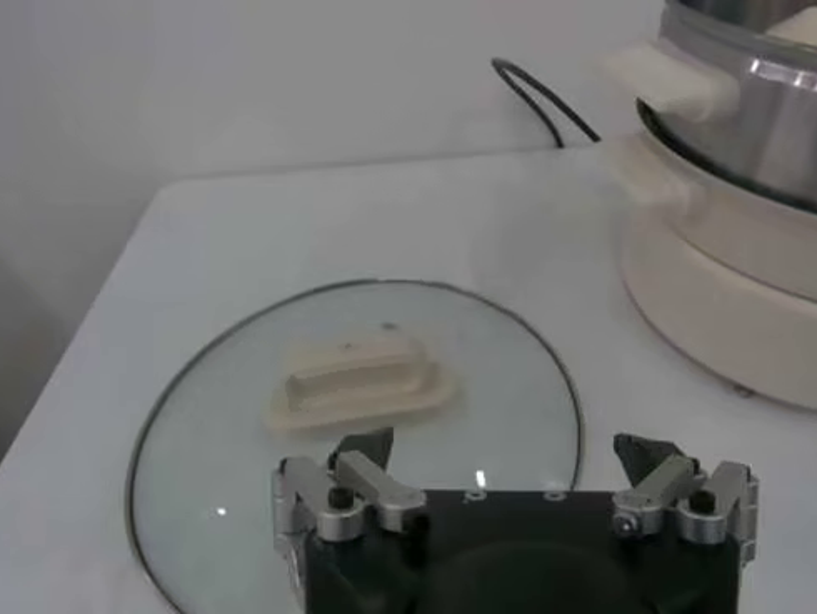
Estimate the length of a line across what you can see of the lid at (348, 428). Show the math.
True size ~ 29.2 cm
Opposite edges: (128, 526), (545, 342)
Size in the image = sqrt((545 - 128)**2 + (526 - 342)**2) = 456 px
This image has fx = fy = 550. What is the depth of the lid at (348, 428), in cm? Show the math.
Depth = focal length * true size / size in the image = 550 * 29.2 / 456 = 35.2 cm
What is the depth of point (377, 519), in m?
0.150
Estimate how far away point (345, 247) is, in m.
0.515
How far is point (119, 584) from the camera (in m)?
0.291
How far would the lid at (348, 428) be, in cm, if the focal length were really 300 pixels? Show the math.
Depth = focal length * true size / size in the image = 300 * 29.2 / 456 = 19.2 cm
